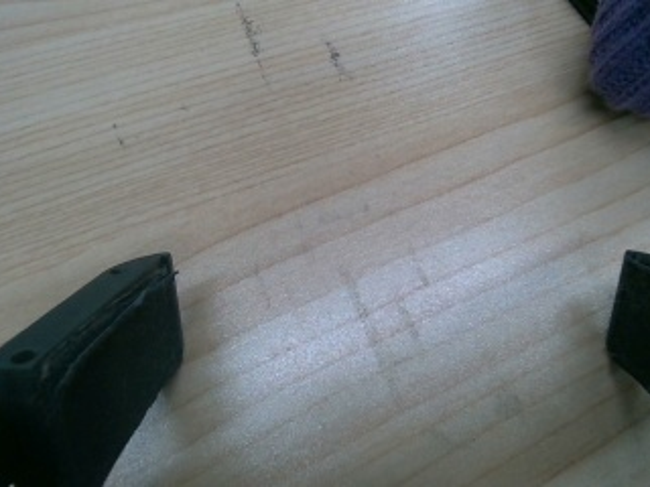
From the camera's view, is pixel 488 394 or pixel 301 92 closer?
pixel 488 394

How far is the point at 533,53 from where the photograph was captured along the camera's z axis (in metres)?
0.124

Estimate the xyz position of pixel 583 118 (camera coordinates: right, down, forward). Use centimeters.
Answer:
(7.0, -3.4, 11.5)

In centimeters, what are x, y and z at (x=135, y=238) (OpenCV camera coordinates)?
(-4.6, -0.1, 10.8)

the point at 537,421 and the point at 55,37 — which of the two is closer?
the point at 537,421

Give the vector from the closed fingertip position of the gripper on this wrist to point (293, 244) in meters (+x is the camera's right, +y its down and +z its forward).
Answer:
(-0.023, -0.006, -0.007)

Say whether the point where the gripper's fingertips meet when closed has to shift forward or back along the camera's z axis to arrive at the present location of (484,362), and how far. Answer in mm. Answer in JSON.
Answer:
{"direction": "back", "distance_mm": 19}

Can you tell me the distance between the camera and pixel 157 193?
11.2cm

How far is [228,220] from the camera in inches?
4.27

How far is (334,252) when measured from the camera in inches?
4.09

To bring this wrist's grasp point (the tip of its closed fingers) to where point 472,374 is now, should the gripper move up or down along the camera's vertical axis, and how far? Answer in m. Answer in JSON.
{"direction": "down", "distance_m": 0.021}

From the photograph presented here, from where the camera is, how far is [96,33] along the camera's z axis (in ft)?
0.440

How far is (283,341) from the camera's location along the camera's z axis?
9.7cm

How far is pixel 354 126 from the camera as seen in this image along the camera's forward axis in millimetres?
117

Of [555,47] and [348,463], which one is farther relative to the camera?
[555,47]

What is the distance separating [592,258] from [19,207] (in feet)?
0.460

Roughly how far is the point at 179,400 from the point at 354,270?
47mm

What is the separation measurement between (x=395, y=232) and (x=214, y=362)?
0.050 m

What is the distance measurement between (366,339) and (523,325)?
0.114 ft

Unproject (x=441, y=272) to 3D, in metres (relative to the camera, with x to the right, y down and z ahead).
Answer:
(0.027, 0.007, 0.101)

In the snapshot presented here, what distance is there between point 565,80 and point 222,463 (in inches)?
5.10

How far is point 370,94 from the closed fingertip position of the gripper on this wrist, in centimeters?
4.9

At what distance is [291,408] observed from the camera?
3.60 inches

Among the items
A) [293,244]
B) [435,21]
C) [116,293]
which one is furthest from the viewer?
[435,21]

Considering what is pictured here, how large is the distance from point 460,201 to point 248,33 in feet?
0.263

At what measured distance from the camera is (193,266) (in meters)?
0.104

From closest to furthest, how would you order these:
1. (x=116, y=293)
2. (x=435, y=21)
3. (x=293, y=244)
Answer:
(x=116, y=293) → (x=293, y=244) → (x=435, y=21)
